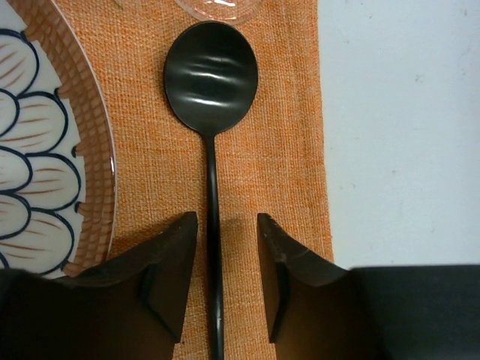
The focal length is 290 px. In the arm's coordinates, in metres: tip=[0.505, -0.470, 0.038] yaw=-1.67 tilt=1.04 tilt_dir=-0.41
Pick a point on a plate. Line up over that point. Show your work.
Plate: at (57, 163)
Where the gripper would land: (222, 215)
Error right in the picture ≈ -0.076 m
Error up in the picture ≈ 0.022 m
Picture right, in the arm's axes = (cos(yaw), sin(yaw)) = (cos(-1.67), sin(-1.67)) = (-0.099, -0.995)
Picture up, in the arm's axes = (-sin(yaw), cos(yaw)) = (0.995, -0.099)
Move = error right * picture right + error up * picture up = -0.076 * (-0.099, -0.995) + 0.022 * (0.995, -0.099) = (0.029, 0.073) m
Target = tip + move = (0.505, -0.470) + (0.029, 0.073) = (0.534, -0.397) m
Distance to move = sqrt(0.029^2 + 0.073^2) = 0.079 m
Lined up to begin with (within 0.02 m)? 0.079 >= 0.02, so no
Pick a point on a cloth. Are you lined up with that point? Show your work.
Cloth: at (271, 168)
Where the gripper would land: (222, 215)
Error right in the picture ≈ 0.028 m
Error up in the picture ≈ 0.027 m
Picture right, in the arm's axes = (cos(yaw), sin(yaw)) = (cos(-1.67), sin(-1.67)) = (-0.099, -0.995)
Picture up, in the arm's axes = (-sin(yaw), cos(yaw)) = (0.995, -0.099)
Move = error right * picture right + error up * picture up = 0.028 * (-0.099, -0.995) + 0.027 * (0.995, -0.099) = (0.024, -0.031) m
Target = tip + move = (0.505, -0.470) + (0.024, -0.031) = (0.529, -0.501) m
Distance to move = sqrt(0.024^2 + (-0.031)^2) = 0.039 m
Lined up (within 0.02 m)? 0.039 >= 0.02, so no
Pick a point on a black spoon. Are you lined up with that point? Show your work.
Black spoon: at (211, 71)
Where the gripper would land: (222, 215)
Error right in the picture ≈ -0.013 m
Error up in the picture ≈ 0.071 m
Picture right, in the arm's axes = (cos(yaw), sin(yaw)) = (cos(-1.67), sin(-1.67)) = (-0.099, -0.995)
Picture up, in the arm's axes = (-sin(yaw), cos(yaw)) = (0.995, -0.099)
Move = error right * picture right + error up * picture up = -0.013 * (-0.099, -0.995) + 0.071 * (0.995, -0.099) = (0.072, 0.006) m
Target = tip + move = (0.505, -0.470) + (0.072, 0.006) = (0.577, -0.464) m
Distance to move = sqrt(0.072^2 + 0.006^2) = 0.072 m
Lined up (within 0.02 m)? 0.072 >= 0.02, so no
